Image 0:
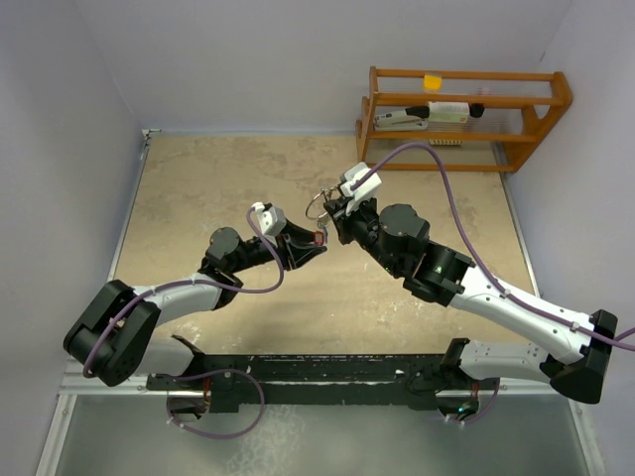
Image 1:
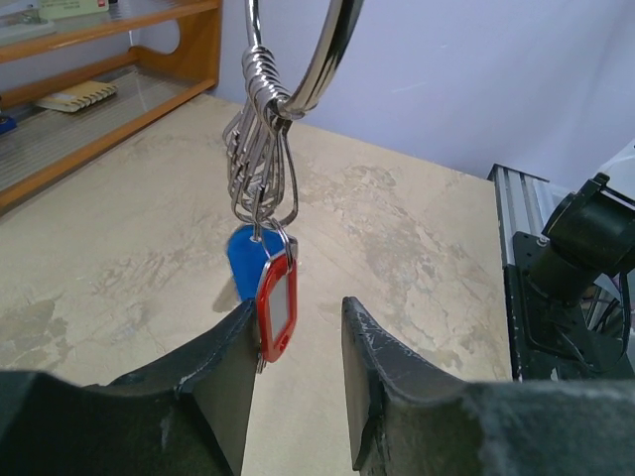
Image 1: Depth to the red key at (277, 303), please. roughly 14.3 centimeters
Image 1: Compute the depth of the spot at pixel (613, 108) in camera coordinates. roughly 58.8 centimeters
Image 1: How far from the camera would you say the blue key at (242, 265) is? roughly 14.5 centimeters
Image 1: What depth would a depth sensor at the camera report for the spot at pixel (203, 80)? roughly 72.7 centimeters
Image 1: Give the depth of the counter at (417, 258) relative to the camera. roughly 48.4 centimeters
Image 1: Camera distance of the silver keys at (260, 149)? roughly 12.6 centimeters
